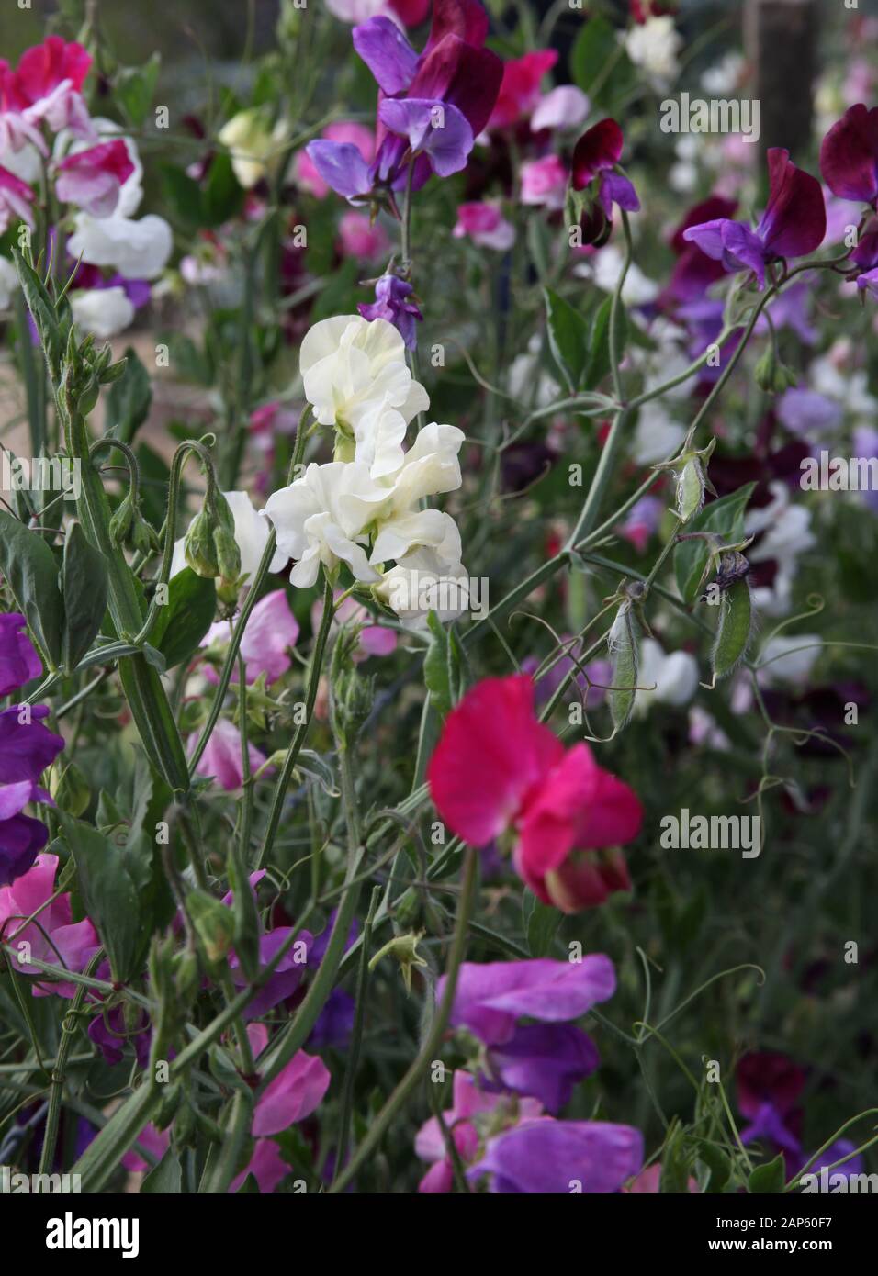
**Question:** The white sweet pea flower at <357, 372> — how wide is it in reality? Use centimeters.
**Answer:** about 3.7 centimeters

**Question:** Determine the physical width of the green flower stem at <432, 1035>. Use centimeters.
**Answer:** about 0.3 centimeters

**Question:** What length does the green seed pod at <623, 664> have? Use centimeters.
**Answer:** about 3.4 centimeters

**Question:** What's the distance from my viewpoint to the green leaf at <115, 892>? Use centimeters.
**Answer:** about 52.8 centimeters

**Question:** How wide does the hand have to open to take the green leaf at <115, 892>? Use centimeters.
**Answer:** about 1.8 centimeters

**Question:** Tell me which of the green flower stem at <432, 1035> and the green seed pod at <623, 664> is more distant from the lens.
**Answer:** the green seed pod

